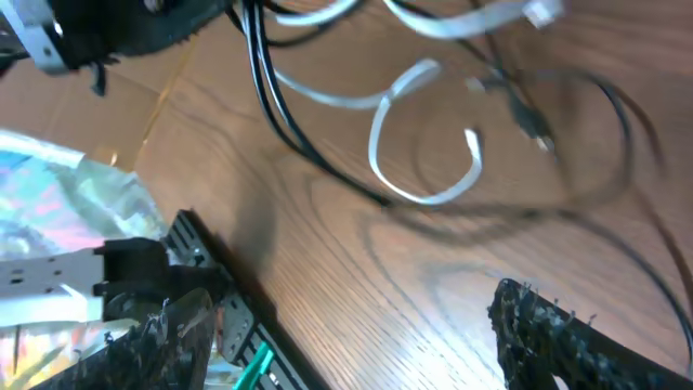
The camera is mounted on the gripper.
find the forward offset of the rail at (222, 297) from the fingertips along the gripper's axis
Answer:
Along the tool axis, the rail at (222, 297) sits beyond the tool tip by 288mm.
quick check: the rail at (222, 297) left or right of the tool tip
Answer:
With the gripper as reference, the rail at (222, 297) sits to the left.
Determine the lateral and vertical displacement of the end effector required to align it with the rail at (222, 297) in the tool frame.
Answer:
In the tool frame, pointing the fingers straight at the rail at (222, 297) calls for a shift of 160mm to the left and 243mm down.
